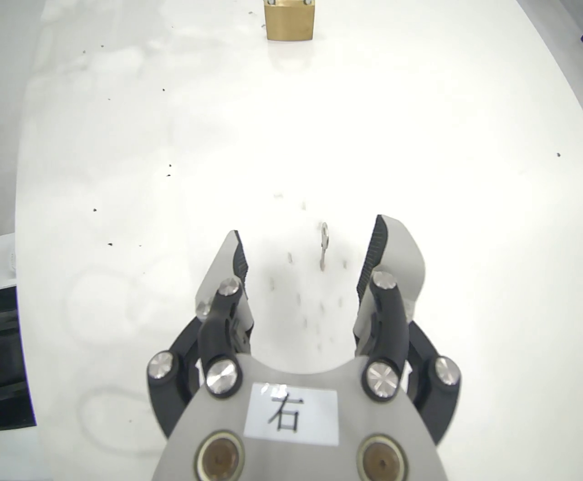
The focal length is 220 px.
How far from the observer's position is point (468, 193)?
179mm

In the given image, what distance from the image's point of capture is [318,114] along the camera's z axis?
0.191 metres

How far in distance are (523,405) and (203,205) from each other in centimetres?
29.3

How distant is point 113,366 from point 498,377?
0.288 meters

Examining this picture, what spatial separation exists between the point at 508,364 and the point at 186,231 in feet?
0.876

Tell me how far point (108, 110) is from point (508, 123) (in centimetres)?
37.6

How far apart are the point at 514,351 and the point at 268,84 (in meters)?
0.301

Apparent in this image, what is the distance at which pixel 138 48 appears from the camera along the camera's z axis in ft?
0.680

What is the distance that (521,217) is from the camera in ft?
0.577

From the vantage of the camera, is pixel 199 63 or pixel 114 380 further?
pixel 199 63

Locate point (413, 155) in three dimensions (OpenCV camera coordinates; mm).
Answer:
(100, -60, 185)

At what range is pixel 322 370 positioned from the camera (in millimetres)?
149

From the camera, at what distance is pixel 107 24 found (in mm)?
217

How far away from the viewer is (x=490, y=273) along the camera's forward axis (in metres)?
0.166

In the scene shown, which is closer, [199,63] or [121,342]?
[121,342]

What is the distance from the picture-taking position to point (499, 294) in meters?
0.163

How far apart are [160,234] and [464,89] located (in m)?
0.301

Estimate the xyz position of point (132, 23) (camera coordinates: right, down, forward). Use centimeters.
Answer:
(-18.2, -22.2, 21.6)

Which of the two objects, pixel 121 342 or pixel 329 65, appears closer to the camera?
pixel 121 342

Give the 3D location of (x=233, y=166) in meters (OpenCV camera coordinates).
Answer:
(-0.052, -0.049, 0.179)

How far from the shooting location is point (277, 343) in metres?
0.152
